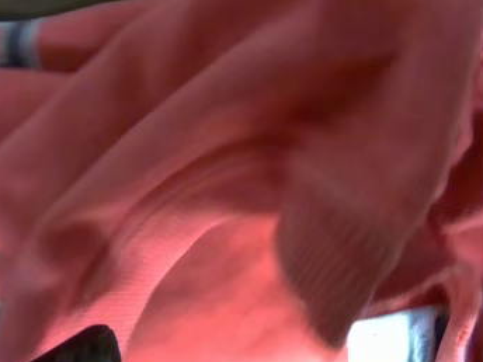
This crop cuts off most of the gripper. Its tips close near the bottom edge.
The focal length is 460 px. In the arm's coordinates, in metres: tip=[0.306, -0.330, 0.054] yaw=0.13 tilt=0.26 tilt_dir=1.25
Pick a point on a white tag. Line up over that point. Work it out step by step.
White tag: pixel (392, 338)
Spot straight below the gripper: (284, 266)
Gap right in the picture ~ 0.033 m
Gap up in the picture ~ -0.021 m
Picture right, in the arm's axes = (cos(yaw), sin(yaw)) = (cos(0.13), sin(0.13)) = (0.992, 0.130)
Picture up, in the arm's axes = (-sin(yaw), cos(yaw)) = (-0.130, 0.992)
Move = gap right * picture right + gap up * picture up = 0.033 * (0.992, 0.130) + (-0.021) * (-0.130, 0.992) = (0.035, -0.017) m
New position = tip + move = (0.306, -0.330) + (0.035, -0.017) = (0.341, -0.347) m
Distance to move = sqrt(0.035**2 + (-0.017)**2) = 0.039 m
Lined up before the move (within 0.02 m)? 0.039 >= 0.02, so no
